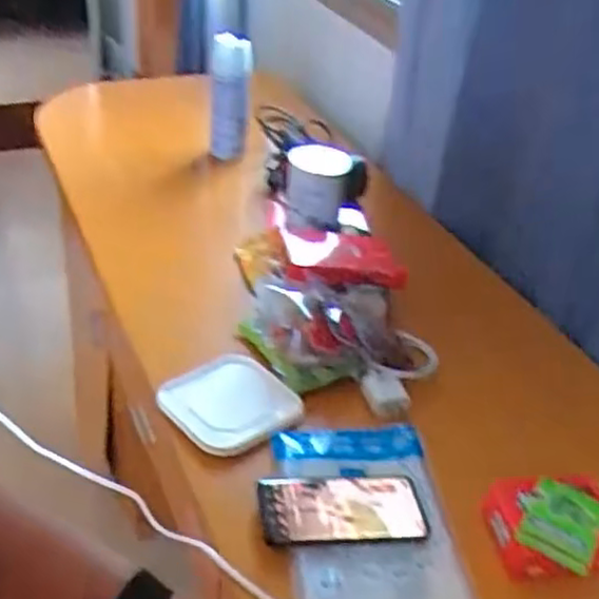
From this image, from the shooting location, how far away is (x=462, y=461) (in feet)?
3.12

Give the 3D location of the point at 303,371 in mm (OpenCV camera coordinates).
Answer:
(4, 81, 815)

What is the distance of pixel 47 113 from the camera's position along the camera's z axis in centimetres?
139.8

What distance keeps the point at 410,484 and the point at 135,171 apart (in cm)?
86.1

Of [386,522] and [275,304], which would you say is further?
[275,304]

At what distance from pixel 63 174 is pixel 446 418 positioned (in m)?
0.84

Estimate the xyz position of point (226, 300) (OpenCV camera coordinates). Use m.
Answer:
(-0.121, 0.001, 1.197)

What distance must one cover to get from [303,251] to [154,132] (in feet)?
1.54

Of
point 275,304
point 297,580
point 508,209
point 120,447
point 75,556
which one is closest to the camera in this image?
point 75,556

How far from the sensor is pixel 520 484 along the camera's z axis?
2.285 feet

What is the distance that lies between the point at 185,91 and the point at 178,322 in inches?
15.61

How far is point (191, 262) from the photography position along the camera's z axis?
1.27m

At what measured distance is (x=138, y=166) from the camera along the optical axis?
4.420 ft

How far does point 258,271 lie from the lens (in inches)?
39.64

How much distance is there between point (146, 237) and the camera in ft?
4.31

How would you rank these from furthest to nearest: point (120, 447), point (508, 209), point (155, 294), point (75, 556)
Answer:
1. point (508, 209)
2. point (155, 294)
3. point (120, 447)
4. point (75, 556)

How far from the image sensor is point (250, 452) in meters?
0.75

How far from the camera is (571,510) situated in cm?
65.8

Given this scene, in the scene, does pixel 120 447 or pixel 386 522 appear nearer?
pixel 386 522

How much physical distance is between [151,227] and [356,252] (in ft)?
1.63

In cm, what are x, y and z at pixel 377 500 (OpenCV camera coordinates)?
(7.5, 19.4, 69.9)

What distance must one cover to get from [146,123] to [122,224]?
0.612ft

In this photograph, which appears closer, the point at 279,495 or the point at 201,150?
the point at 279,495
